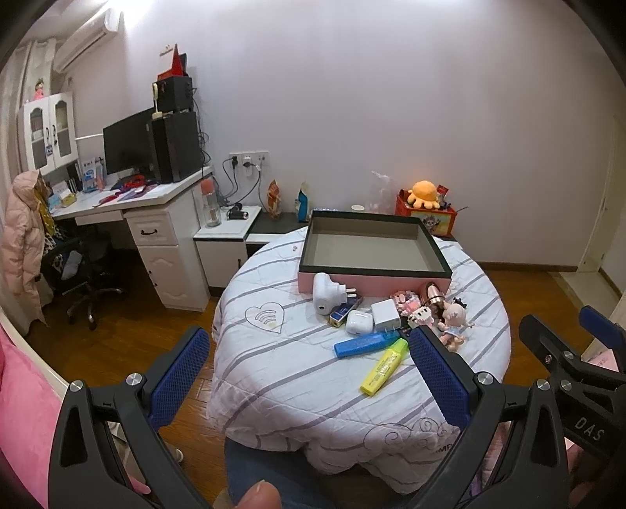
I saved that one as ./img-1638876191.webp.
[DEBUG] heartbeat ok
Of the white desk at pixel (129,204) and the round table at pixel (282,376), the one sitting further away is the white desk.
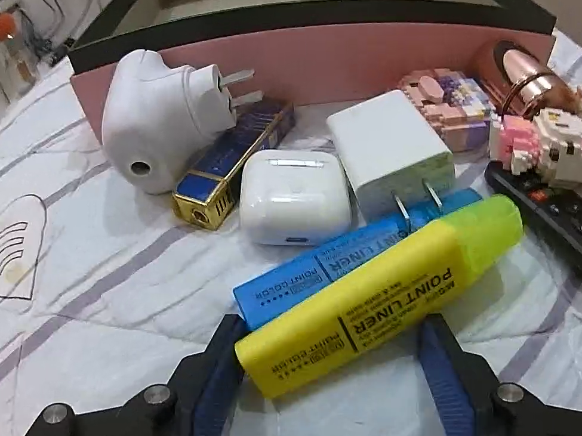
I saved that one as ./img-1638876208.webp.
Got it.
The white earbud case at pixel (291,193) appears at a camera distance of 0.132 metres.
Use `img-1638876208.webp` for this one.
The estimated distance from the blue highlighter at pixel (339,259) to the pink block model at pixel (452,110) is 0.097 metres.
